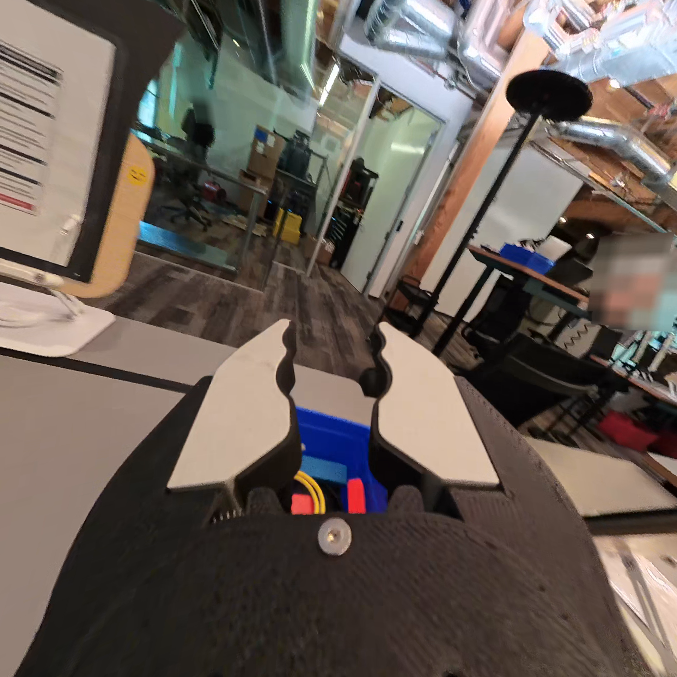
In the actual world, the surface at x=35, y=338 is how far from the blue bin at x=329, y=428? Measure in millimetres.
487 mm.
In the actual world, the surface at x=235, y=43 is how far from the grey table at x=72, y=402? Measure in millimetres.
6931 mm.
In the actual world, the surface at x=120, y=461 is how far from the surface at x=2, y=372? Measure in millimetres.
216 mm.
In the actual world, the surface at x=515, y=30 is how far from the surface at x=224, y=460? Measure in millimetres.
3906 mm.
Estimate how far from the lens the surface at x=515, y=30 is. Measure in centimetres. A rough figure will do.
245 cm.
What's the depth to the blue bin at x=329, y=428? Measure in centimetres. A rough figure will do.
43 cm.
